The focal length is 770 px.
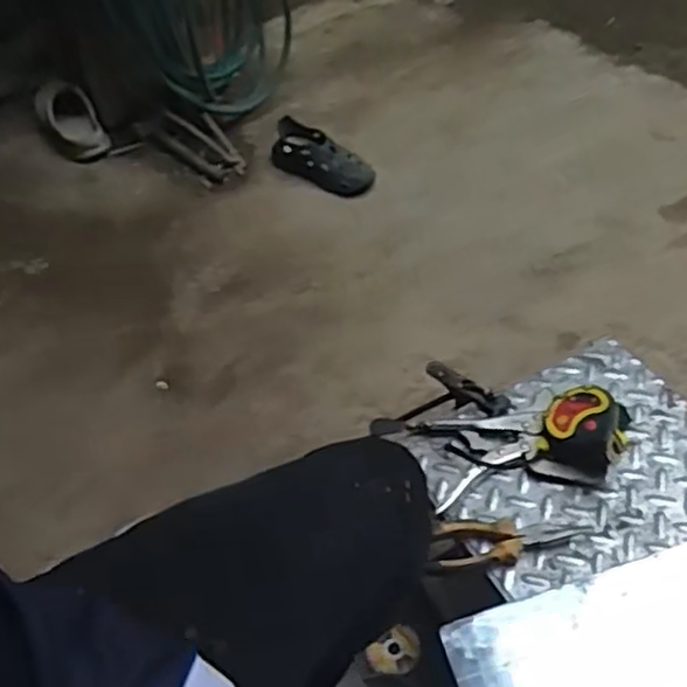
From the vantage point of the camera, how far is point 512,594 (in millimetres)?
688

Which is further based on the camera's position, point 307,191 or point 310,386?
point 307,191

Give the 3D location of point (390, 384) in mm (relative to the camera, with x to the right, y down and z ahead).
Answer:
(81, 70, 1294)

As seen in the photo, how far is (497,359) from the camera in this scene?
1308 mm

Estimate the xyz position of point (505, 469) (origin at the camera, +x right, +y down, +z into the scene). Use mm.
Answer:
(165, 128, 773)

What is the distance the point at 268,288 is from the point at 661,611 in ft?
3.27

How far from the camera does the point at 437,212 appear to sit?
157.8 cm

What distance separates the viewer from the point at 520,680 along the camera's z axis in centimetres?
63.4

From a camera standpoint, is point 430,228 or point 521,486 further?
point 430,228

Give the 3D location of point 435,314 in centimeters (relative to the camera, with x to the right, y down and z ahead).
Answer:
(16.5, -5.1, 136.4)

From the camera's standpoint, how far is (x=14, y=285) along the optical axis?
156.4cm

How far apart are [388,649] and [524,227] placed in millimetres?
888

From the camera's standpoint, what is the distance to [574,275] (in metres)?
1.42

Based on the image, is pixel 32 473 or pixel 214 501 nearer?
pixel 214 501

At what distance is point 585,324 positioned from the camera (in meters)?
1.32

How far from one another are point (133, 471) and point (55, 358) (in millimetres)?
324

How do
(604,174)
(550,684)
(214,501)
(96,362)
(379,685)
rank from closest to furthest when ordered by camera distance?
(214,501), (550,684), (379,685), (96,362), (604,174)

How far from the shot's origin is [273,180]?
1.73 meters

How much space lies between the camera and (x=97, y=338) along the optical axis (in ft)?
4.85

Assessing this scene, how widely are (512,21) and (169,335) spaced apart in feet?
4.80

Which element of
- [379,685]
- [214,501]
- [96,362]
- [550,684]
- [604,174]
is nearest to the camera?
[214,501]

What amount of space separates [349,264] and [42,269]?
24.22 inches

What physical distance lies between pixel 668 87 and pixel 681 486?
4.790ft
